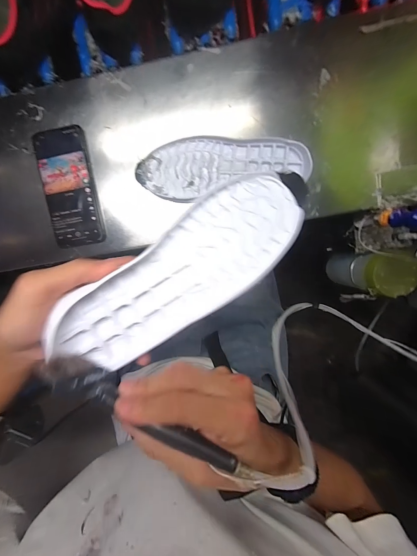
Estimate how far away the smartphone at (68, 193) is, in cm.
35.3
